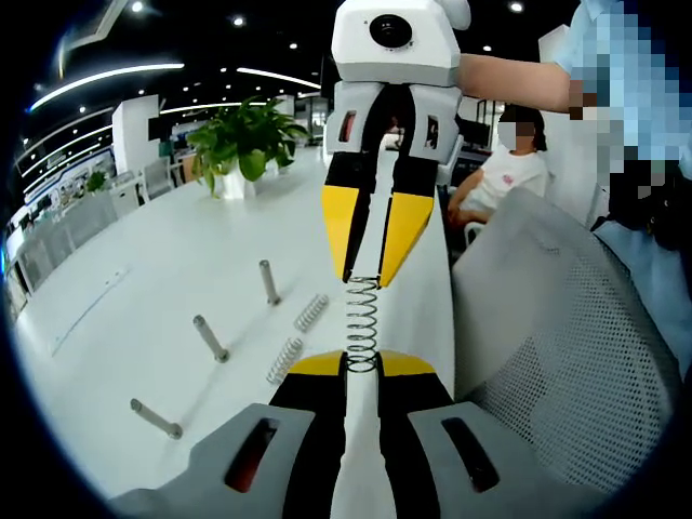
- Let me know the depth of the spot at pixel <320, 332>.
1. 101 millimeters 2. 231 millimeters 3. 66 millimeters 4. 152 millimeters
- 2
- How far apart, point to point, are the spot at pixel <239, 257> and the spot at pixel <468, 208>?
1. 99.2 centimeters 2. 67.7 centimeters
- 1
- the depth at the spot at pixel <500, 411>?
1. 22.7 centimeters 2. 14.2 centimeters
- 2
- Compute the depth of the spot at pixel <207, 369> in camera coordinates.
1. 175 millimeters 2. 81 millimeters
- 1
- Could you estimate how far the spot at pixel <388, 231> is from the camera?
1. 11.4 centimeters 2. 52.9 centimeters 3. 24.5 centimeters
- 1
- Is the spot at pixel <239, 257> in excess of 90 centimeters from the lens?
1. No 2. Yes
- 1
